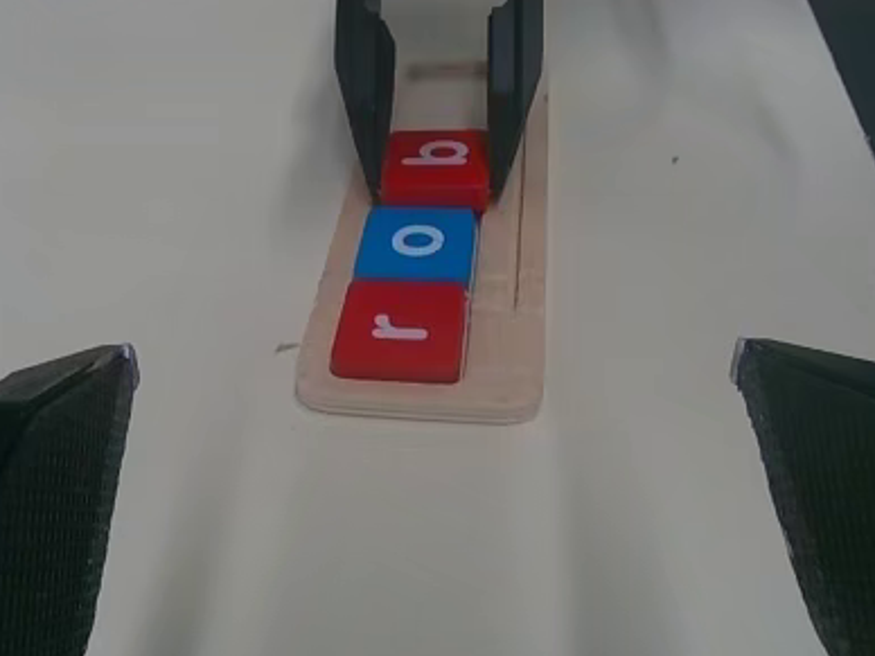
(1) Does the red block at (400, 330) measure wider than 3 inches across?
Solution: no
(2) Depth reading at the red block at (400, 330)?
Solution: about 8.6 inches
